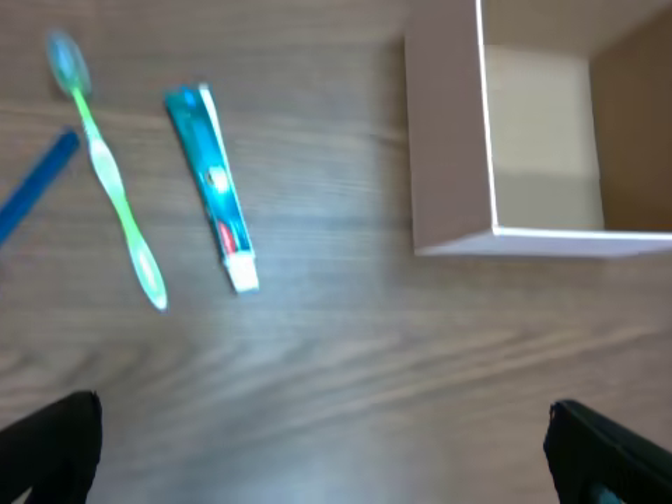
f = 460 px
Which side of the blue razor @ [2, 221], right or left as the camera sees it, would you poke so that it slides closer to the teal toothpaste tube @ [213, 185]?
left

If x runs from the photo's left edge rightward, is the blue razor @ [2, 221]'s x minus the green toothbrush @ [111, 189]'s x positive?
no

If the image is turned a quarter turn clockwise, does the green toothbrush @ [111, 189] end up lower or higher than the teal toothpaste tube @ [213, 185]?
higher

